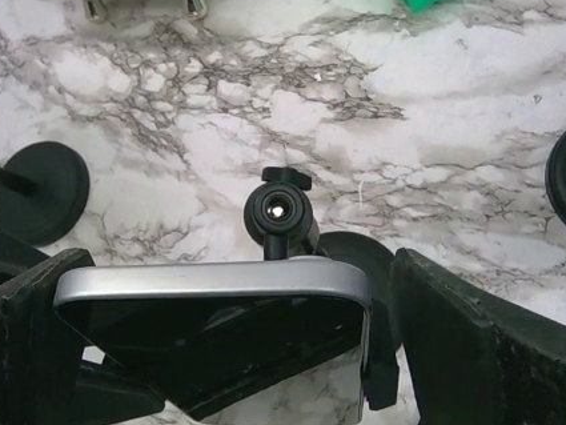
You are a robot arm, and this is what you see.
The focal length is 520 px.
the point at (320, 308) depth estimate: 11.6 cm.
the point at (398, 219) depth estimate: 42.8 cm.
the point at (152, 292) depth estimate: 11.8 cm.
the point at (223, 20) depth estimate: 52.8 cm.
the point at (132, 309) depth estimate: 12.4 cm.
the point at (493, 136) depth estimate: 42.6 cm.
